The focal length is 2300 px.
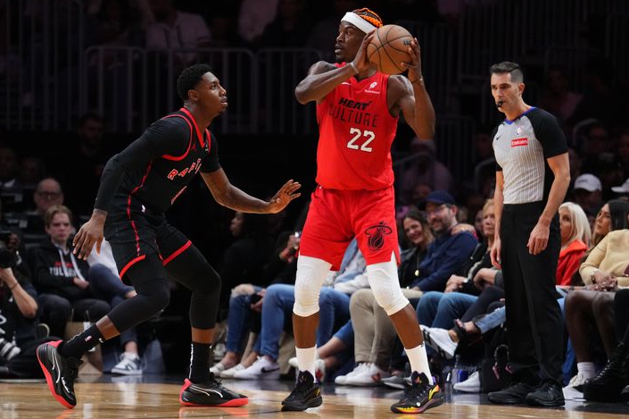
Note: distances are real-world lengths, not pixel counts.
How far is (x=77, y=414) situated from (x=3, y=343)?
6745mm

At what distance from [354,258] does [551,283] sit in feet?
19.6

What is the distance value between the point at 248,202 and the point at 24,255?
669 cm

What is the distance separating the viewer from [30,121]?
24.3m

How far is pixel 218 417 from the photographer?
11.1 m

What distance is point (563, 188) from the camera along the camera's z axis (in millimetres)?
12920

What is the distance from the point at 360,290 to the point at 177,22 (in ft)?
29.1

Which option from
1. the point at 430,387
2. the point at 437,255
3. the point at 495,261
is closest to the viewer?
the point at 430,387

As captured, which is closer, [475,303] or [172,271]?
[172,271]

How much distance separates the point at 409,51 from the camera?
11.3 m

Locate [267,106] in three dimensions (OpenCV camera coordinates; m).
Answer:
(-0.50, -1.08, 24.20)

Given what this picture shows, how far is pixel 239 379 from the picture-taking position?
18339mm

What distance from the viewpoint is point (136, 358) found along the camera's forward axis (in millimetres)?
19164

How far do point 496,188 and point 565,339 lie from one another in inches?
89.6

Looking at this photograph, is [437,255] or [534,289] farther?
[437,255]

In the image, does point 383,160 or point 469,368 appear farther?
point 469,368

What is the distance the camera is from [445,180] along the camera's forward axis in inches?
930

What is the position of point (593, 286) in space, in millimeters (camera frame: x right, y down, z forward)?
(1837, 505, 15171)

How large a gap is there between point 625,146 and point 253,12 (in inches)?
267

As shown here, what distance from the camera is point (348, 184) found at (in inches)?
468

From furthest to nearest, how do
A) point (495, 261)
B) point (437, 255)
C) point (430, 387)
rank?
point (437, 255) → point (495, 261) → point (430, 387)

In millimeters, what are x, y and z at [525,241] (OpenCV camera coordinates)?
(1226, 186, 13372)

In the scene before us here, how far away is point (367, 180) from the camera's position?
11869mm
